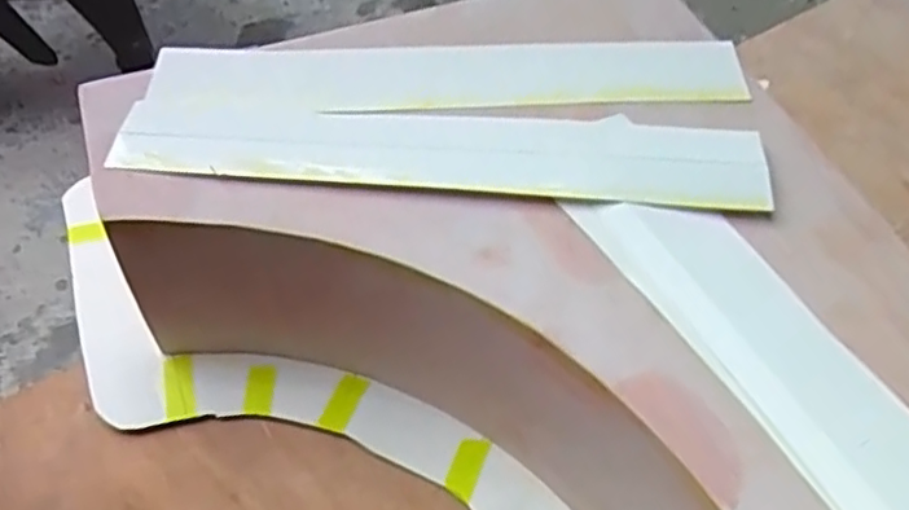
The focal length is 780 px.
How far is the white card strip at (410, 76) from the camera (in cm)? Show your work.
Edge pixels: (150, 84), (743, 73)
True size: about 36.3 cm
Apparent size = sqrt((743 - 150)^2 + (84 - 73)^2) = 593 px
Depth = focal length * true size / apparent size = 780 * 36.3 / 593 = 47.7 cm
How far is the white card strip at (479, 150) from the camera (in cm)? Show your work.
Edge pixels: (122, 124), (770, 171)
True size: about 35.8 cm
Apparent size = sqrt((770 - 122)^2 + (171 - 124)^2) = 650 px
Depth = focal length * true size / apparent size = 780 * 35.8 / 650 = 43.0 cm
